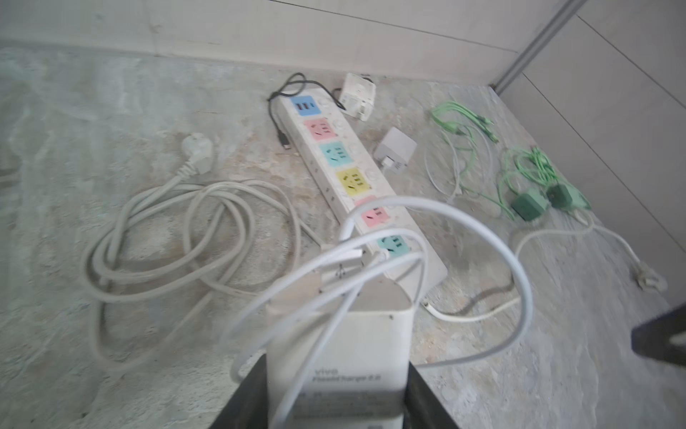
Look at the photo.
### Depth-wise, which is further back, the white charger block seen at x=396, y=148 or the small white power strip seen at x=351, y=181?
the white charger block

### Does the white charger block seen at x=396, y=148 measure wider than 2 centimeters across? Yes or no?
yes

### Please tell me the depth of the plug seen at x=196, y=145 as seen from the camera.
approx. 25.5 centimeters

### How far off is the plug seen at x=196, y=145 from the white charger block seen at x=396, y=148?
approx. 26.2 centimeters

